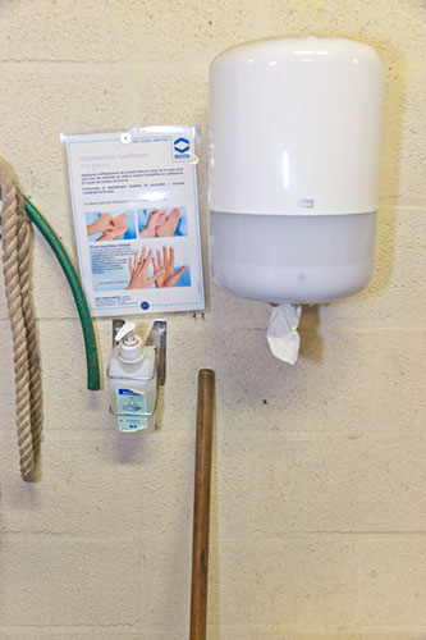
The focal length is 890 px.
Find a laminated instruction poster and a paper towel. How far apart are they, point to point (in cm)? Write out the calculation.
Laminated instruction poster: at (137, 219), depth ≈ 153.2 cm
Paper towel: at (284, 332), depth ≈ 143.8 cm
Gap across the image ≈ 31.2 cm
Depth gap = 153.2 - 143.8 = 9.4 cm
Distance = √(gap across the image² + depth gap²) = √(31.2² + 9.4²) = 32.6 cm
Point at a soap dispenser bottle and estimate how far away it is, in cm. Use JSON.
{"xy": [133, 382], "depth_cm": 150.8}
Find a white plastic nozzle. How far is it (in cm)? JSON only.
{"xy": [129, 343], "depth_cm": 150.8}
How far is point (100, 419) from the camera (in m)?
1.61
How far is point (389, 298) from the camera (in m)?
1.56
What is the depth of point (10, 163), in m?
1.52
